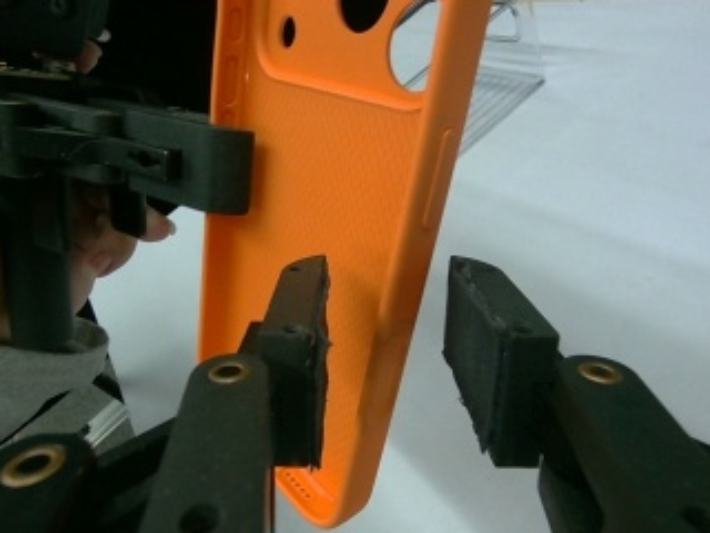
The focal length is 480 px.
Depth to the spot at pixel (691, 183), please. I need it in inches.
About 10 inches
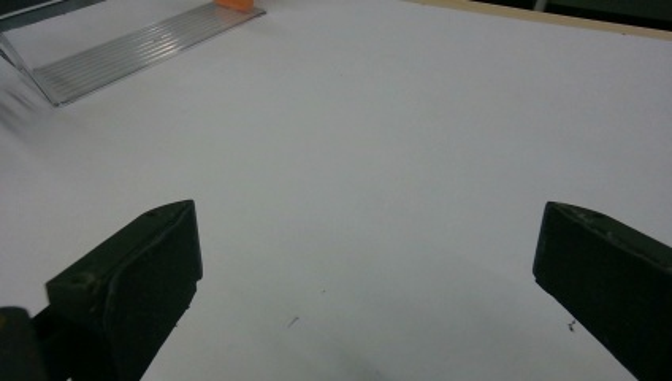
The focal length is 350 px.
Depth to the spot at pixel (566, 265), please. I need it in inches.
About 3 inches
